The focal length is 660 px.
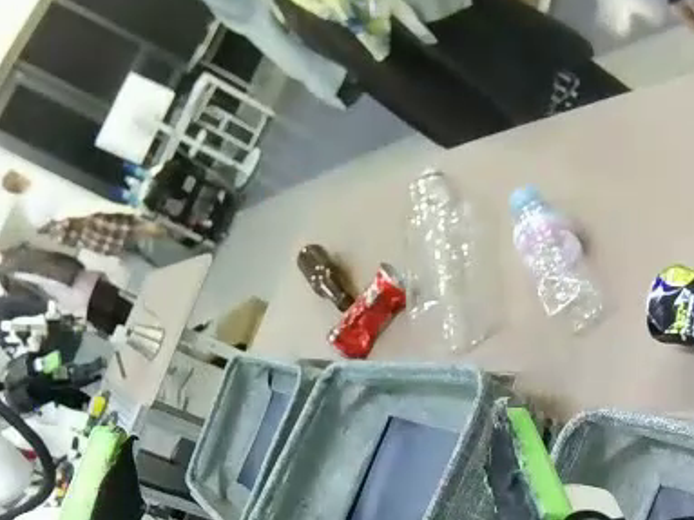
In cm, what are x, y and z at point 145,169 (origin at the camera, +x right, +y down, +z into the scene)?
(-148.5, -68.1, 471.9)

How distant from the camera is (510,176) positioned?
72.7cm

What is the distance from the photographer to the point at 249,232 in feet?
14.97

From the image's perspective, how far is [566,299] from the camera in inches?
20.82

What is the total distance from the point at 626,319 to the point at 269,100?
538.0 cm

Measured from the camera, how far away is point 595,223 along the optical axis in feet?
1.90

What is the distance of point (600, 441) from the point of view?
0.40m

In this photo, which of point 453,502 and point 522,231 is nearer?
point 453,502

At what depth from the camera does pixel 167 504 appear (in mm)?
2457

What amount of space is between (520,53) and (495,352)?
2.577 feet

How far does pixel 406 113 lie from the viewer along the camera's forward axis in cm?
126.5

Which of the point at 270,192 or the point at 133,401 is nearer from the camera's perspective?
the point at 133,401

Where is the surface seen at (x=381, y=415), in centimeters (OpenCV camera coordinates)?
(3.9, 17.2, 71.7)

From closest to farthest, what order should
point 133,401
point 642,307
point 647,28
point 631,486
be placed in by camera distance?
point 631,486, point 642,307, point 647,28, point 133,401

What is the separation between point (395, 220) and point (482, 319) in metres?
0.29

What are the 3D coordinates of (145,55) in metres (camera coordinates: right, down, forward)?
(-1.797, -1.872, 5.608)

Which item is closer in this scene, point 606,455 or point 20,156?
point 606,455

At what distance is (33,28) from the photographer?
17.064 ft

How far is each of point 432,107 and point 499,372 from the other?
2.441 ft

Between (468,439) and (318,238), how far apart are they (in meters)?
0.71

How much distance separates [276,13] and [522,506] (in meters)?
1.28

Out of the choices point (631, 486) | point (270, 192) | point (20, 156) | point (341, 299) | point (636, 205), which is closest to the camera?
point (631, 486)

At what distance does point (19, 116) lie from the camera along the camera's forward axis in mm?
5301
